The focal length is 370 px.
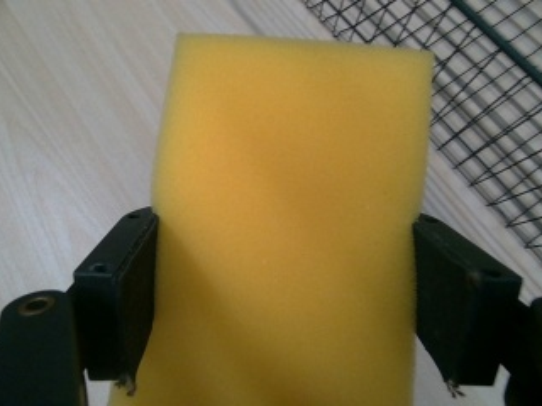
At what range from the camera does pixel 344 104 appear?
8.3 cm

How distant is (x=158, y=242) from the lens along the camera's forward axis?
0.275 feet

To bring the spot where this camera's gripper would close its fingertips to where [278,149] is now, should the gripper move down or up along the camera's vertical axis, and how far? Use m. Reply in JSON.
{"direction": "up", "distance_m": 0.018}

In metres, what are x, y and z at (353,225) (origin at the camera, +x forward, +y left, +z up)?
(0.081, -0.018, -0.005)

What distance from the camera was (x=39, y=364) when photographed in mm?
48

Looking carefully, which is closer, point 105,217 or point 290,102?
point 290,102

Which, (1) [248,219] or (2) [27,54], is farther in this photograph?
(2) [27,54]

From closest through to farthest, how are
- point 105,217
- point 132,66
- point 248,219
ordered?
point 248,219 < point 105,217 < point 132,66

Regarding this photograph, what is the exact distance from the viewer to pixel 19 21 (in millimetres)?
231

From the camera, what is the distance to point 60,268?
193 mm

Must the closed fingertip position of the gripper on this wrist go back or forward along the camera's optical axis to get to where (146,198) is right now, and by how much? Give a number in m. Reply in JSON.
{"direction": "forward", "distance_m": 0.091}

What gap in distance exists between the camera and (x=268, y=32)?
230mm

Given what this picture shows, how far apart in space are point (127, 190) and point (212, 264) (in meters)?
0.14

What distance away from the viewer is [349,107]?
0.273 ft

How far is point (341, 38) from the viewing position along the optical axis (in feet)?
0.75

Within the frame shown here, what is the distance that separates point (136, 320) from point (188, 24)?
21.3cm

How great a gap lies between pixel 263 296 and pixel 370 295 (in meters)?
0.02

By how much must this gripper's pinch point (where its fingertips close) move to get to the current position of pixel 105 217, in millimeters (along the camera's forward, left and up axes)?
(88, 92, -2)

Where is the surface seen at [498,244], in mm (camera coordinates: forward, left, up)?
(201, -118, -22)

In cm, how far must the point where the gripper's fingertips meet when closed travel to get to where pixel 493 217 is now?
15.0

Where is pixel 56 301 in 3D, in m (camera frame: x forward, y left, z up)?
(0.061, 0.037, -0.017)

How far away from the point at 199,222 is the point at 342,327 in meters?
0.04

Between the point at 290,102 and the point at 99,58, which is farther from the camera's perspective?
the point at 99,58

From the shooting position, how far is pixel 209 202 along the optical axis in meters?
0.08

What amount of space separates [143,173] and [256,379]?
155 millimetres

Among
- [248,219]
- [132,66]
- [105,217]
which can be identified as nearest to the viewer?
[248,219]
